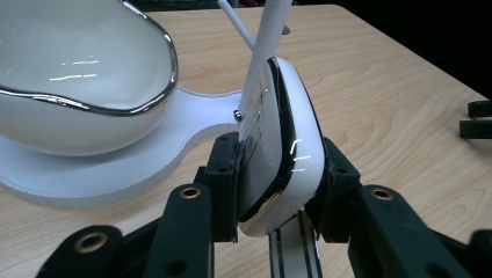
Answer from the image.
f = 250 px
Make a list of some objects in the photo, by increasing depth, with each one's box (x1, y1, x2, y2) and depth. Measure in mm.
white rod: [238, 0, 291, 111], 184 mm
white bowl: [0, 0, 178, 156], 218 mm
white rod: [218, 0, 255, 50], 219 mm
white base plate: [0, 87, 241, 207], 252 mm

